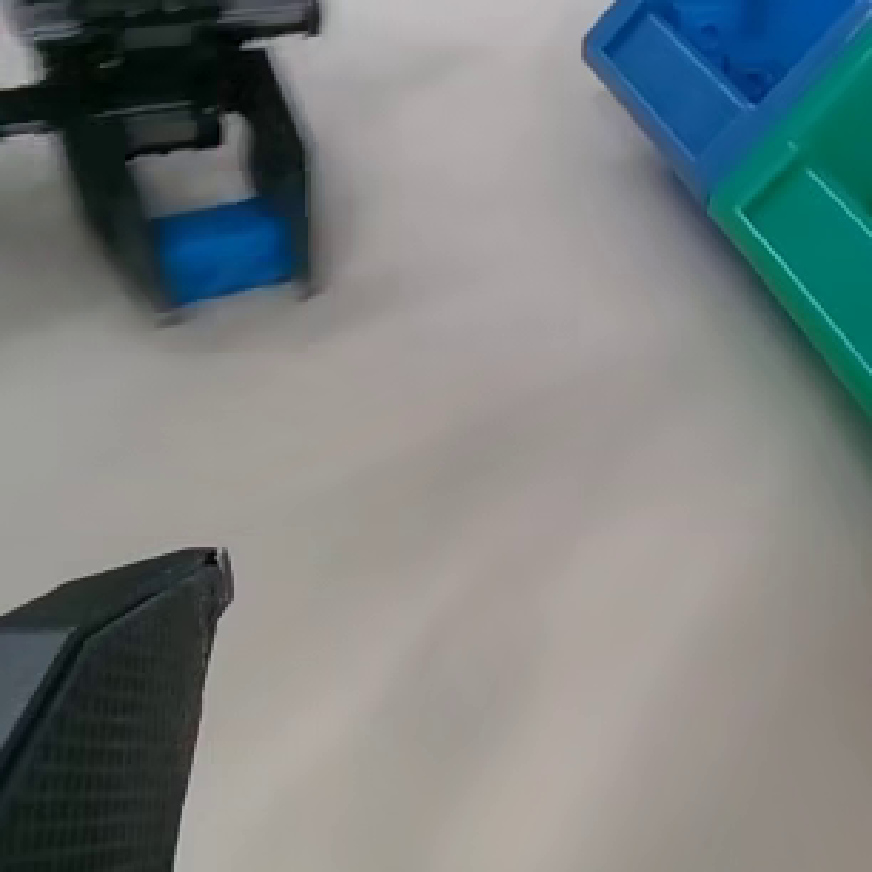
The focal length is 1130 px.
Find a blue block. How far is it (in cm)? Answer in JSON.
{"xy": [223, 249], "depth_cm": 27.9}
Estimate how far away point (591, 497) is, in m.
0.24
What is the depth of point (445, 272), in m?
0.30
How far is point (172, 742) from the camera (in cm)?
8.7
